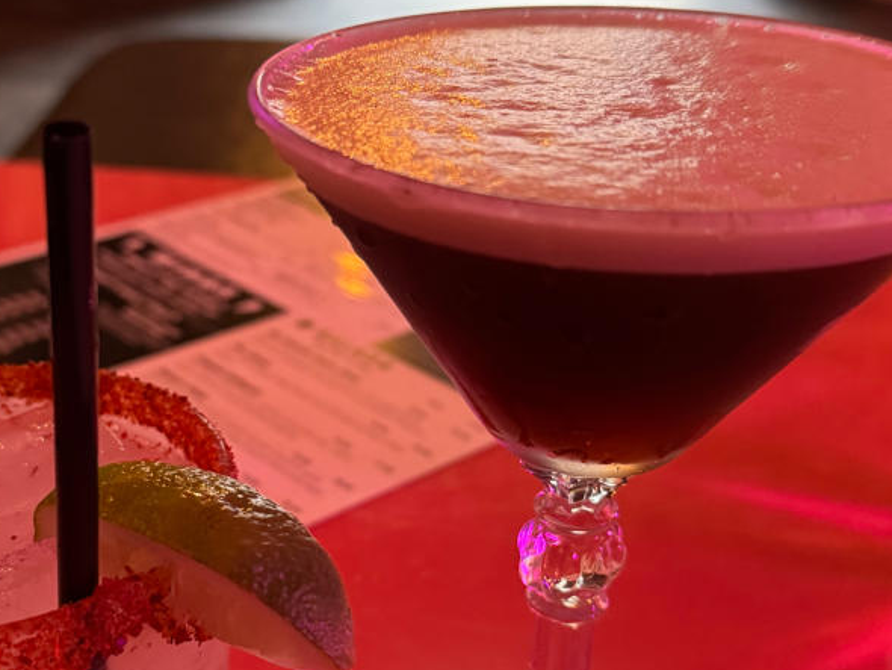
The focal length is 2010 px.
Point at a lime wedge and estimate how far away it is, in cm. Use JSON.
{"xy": [226, 561], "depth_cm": 30.4}
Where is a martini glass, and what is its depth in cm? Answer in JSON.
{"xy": [593, 378], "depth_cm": 34.1}
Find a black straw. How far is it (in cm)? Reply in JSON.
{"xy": [74, 418], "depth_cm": 29.6}
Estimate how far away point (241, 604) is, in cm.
30.7
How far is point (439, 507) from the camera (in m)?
0.49
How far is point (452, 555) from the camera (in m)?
0.47
